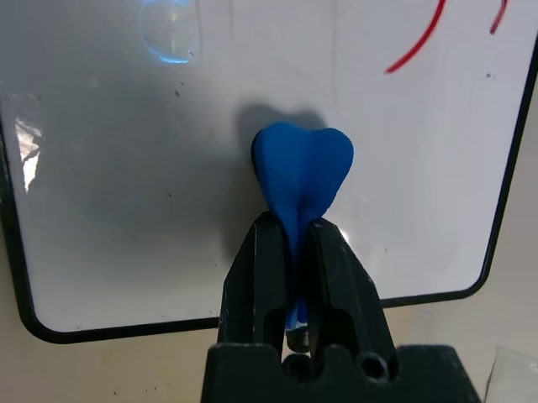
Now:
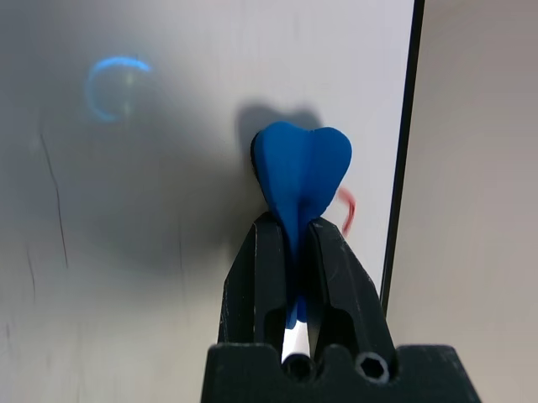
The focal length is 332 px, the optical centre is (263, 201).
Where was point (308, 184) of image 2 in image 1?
moved
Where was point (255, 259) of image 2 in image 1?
on the gripper
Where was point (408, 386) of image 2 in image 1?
on the gripper
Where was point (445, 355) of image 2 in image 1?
on the gripper
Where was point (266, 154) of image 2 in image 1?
moved
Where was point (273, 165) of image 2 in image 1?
moved
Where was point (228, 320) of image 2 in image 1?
on the gripper
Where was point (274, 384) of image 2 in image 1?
on the gripper
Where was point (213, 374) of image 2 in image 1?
on the gripper
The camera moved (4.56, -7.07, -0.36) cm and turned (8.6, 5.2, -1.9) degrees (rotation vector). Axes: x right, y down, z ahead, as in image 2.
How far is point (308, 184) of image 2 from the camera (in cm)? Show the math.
In image 1: it moved, so can't triangulate
Depth: about 12.0 cm
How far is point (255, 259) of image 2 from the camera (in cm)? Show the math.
In image 1: it moves with the camera, so can't triangulate
Depth: about 9.3 cm
